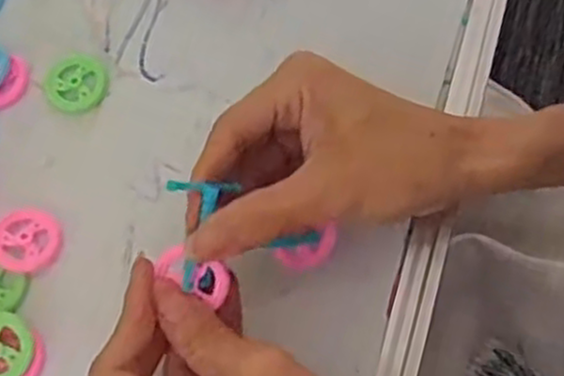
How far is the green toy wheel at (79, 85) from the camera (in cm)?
36.8
